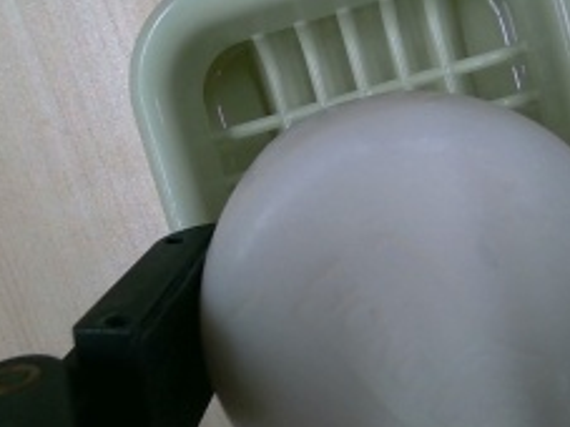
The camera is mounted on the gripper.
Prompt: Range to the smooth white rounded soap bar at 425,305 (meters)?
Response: 0.063 m

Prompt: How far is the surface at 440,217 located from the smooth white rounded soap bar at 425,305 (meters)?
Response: 0.011 m

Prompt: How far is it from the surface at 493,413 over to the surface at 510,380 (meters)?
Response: 0.005 m

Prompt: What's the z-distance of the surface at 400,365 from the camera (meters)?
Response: 0.064 m

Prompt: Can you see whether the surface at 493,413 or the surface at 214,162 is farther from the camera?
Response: the surface at 214,162

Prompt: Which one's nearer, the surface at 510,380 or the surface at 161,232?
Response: the surface at 510,380

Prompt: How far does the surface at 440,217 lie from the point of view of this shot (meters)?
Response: 0.062 m

